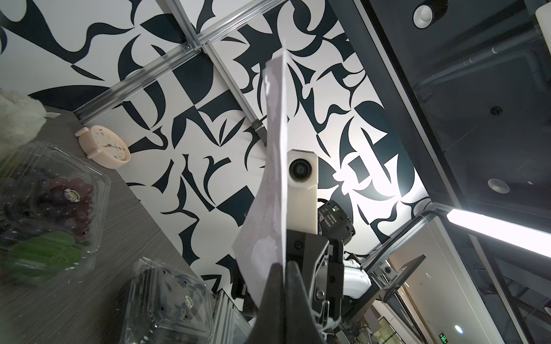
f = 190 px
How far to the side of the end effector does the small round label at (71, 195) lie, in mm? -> 348 mm to the left
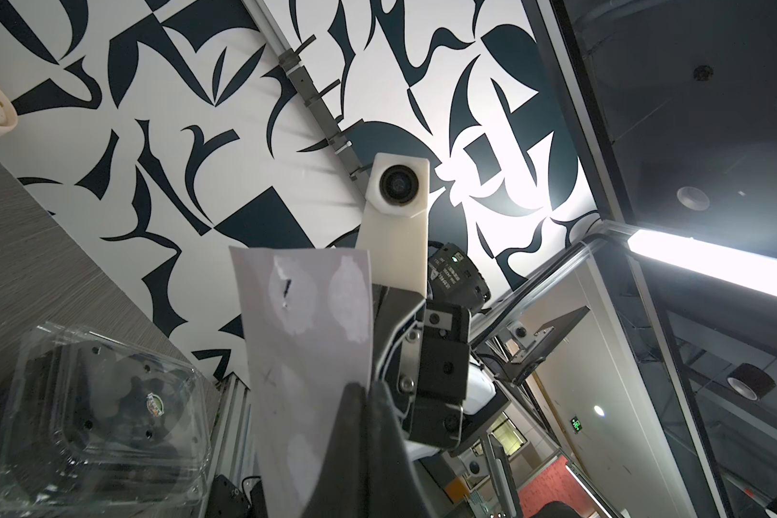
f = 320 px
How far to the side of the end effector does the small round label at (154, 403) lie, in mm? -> 225 mm to the left
